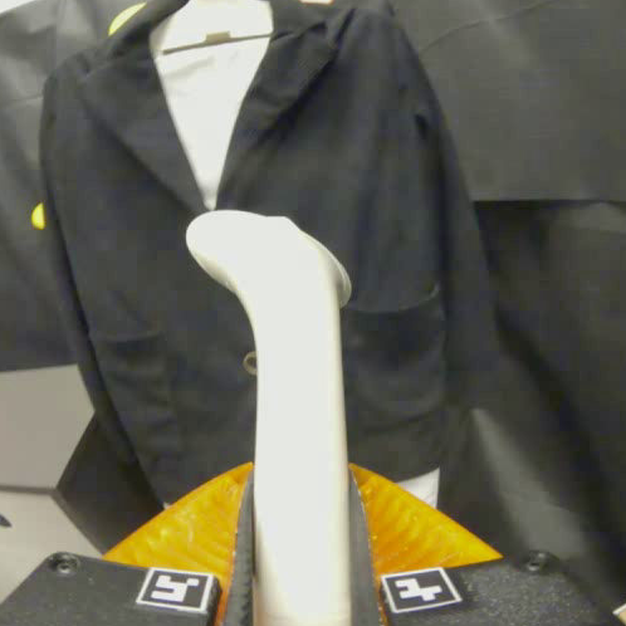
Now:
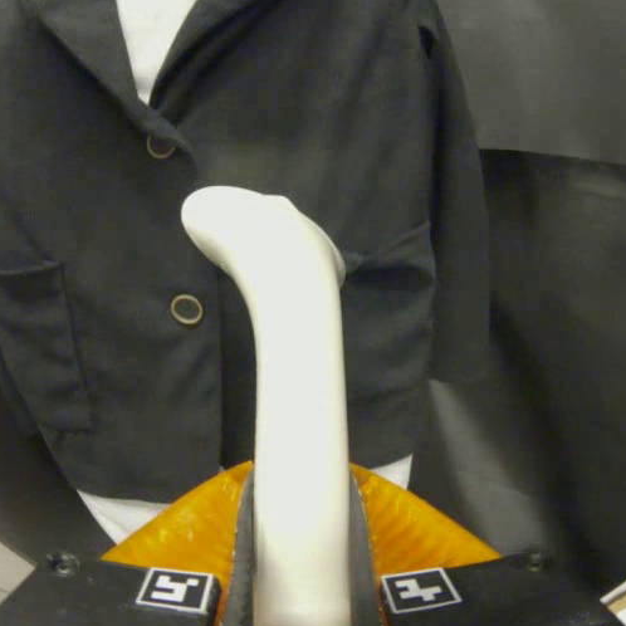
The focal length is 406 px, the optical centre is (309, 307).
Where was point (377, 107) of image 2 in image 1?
[387, 197]
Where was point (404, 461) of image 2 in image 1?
[430, 475]
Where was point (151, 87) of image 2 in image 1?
[214, 198]
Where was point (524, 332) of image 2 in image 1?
[550, 360]
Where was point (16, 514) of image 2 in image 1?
[110, 527]
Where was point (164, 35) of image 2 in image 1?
[216, 152]
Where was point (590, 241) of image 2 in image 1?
[594, 275]
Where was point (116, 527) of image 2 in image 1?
hidden
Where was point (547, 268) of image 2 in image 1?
[562, 302]
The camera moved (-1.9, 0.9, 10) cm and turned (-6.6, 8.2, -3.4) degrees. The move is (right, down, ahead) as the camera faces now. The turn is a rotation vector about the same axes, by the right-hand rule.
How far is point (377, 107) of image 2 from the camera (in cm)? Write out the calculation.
In image 1: (387, 197)
Lens distortion: too large to triangulate
Estimated depth ≈ 26.0 cm
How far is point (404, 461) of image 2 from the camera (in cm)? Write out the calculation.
In image 1: (430, 475)
Lens distortion: too large to triangulate
Estimated depth ≈ 36.9 cm
